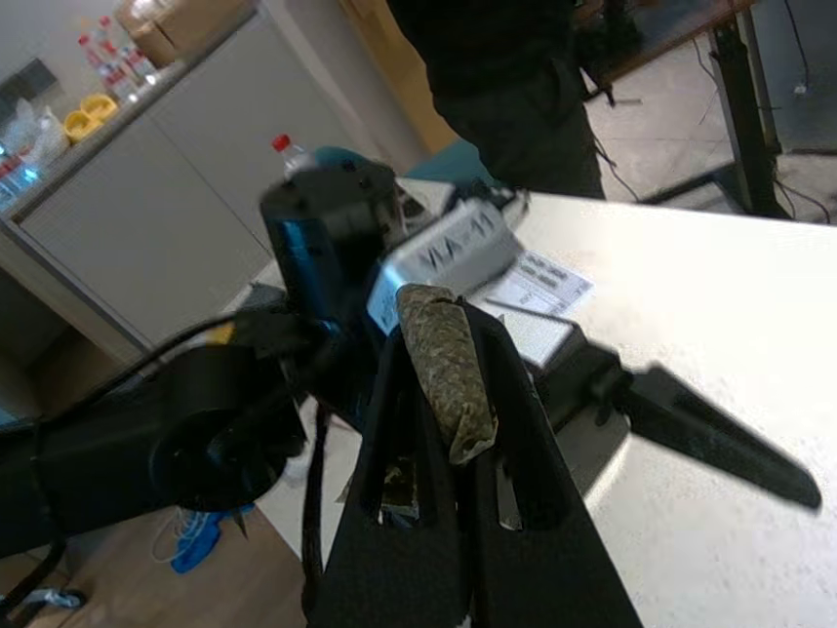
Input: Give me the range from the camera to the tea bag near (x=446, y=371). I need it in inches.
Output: 4.1 in or so.
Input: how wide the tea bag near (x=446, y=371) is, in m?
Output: About 0.010 m, judging by the image.
